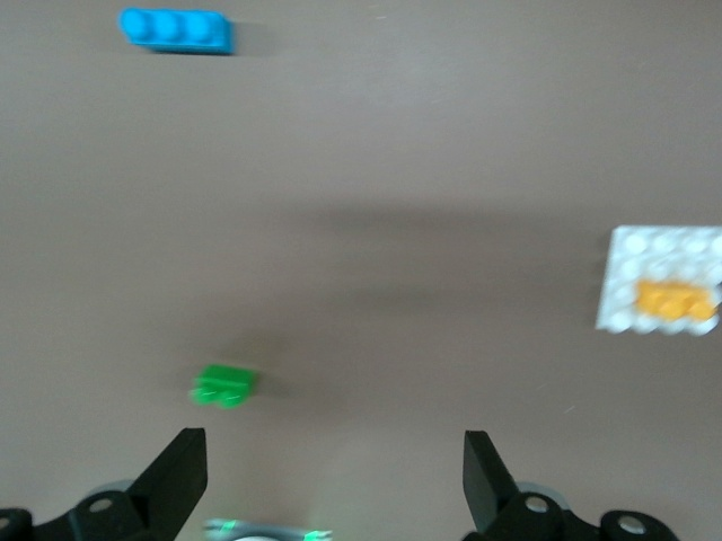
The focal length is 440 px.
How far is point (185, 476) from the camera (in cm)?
13.3
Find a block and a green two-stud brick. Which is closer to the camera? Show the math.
Block: at (674, 300), depth ≈ 47.1 cm
Green two-stud brick: at (225, 387), depth ≈ 56.8 cm
Compare the depths: 47.1 < 56.8
Closer to the camera: block
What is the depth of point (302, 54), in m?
0.468
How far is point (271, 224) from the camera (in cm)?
53.0
